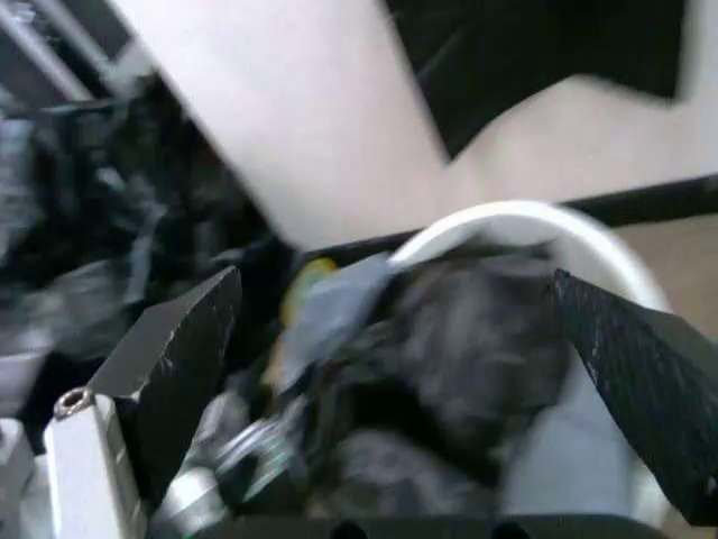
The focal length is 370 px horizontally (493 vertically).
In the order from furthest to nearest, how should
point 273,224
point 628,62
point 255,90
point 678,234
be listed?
point 273,224 > point 255,90 > point 678,234 > point 628,62

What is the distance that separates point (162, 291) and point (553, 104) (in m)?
0.715

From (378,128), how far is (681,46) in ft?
1.286

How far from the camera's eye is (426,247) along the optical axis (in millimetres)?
381

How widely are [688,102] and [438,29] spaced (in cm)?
31.3

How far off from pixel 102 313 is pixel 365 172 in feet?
1.732

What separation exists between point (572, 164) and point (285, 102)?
0.477m

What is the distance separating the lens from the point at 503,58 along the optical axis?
0.423m

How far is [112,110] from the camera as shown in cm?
77.8

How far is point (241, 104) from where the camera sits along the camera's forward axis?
69.5 cm

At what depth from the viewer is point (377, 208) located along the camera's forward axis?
2.550ft

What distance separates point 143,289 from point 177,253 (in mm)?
81

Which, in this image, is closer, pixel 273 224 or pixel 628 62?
pixel 628 62

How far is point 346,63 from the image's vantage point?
1.855 ft

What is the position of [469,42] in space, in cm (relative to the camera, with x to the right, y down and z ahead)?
(12.8, -19.3, 40.8)

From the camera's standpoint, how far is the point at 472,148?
0.589m

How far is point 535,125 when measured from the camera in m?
0.522

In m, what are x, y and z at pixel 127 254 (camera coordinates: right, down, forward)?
(-0.462, -0.027, 0.736)

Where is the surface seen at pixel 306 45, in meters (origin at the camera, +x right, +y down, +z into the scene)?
(-0.076, -0.265, 0.570)

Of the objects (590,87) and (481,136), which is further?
(481,136)

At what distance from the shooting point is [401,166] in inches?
26.47

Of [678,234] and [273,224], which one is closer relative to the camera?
[678,234]

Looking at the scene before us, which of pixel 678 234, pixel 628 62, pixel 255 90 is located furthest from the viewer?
pixel 255 90
